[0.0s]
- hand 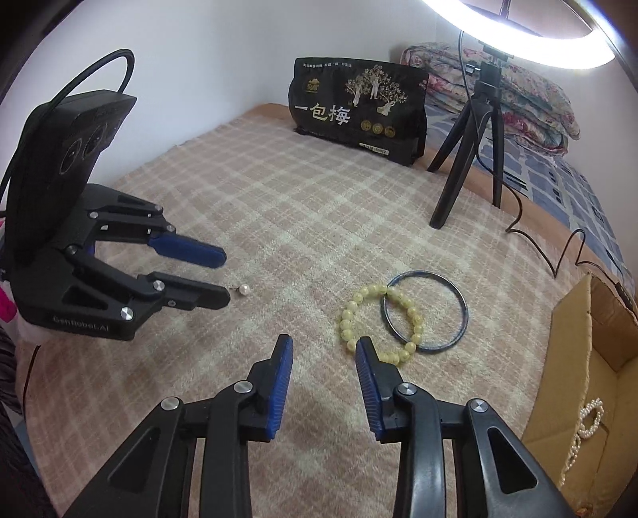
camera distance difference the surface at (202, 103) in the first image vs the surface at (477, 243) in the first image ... 16 cm
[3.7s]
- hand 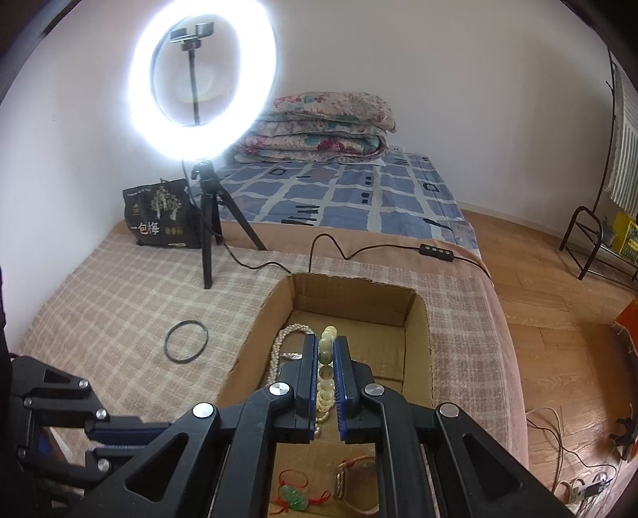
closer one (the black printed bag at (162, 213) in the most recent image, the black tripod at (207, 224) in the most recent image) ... The black tripod
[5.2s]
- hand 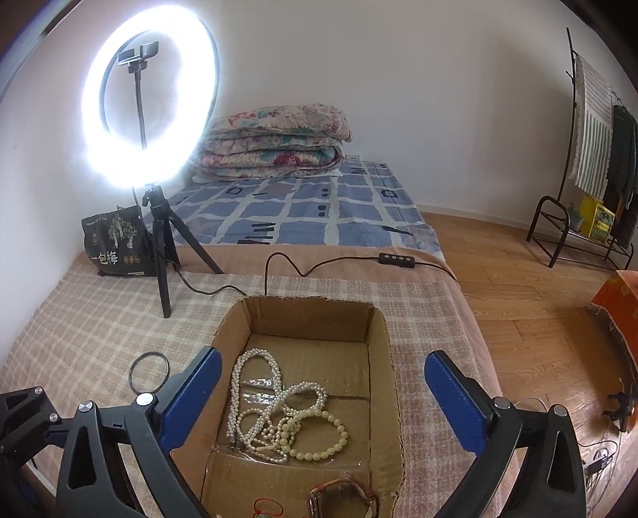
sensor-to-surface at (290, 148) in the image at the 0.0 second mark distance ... 35 cm
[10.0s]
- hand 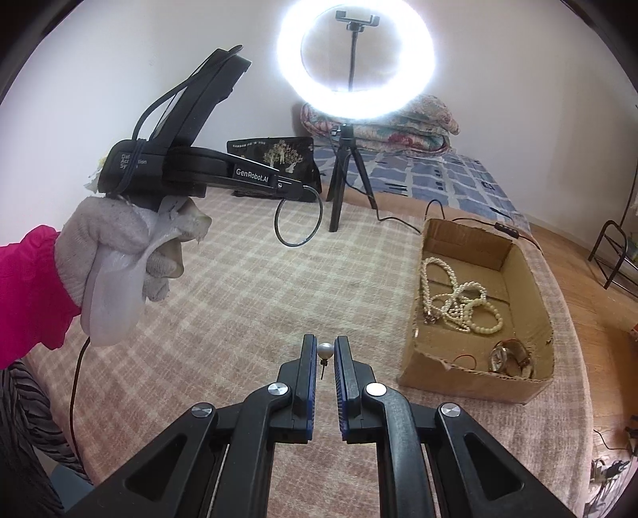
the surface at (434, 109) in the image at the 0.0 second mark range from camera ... 67 cm
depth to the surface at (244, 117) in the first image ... 46 cm
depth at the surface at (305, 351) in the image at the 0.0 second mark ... 16 cm
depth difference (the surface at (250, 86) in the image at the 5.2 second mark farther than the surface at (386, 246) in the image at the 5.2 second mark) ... 58 cm
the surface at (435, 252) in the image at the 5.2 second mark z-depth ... 51 cm
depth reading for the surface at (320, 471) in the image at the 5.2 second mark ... 18 cm
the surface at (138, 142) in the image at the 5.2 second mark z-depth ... 23 cm
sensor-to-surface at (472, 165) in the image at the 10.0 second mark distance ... 107 cm
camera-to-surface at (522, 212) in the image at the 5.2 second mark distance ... 137 cm
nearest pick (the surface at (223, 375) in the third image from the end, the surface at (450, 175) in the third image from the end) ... The surface at (223, 375) in the third image from the end
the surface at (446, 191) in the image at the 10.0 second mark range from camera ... 69 cm
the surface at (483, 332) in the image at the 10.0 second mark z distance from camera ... 25 cm
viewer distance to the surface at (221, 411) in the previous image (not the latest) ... 22 cm
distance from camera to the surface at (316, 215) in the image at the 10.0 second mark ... 50 cm
